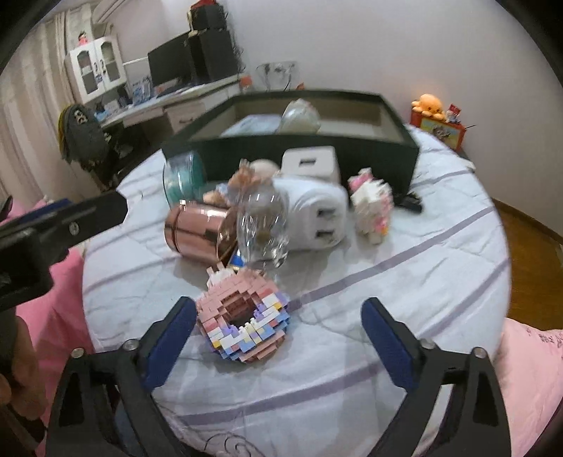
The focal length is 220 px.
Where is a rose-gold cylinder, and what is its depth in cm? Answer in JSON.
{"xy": [202, 232], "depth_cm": 13.9}
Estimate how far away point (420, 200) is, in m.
0.171
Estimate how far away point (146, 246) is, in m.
0.185
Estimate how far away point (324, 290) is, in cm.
13.8
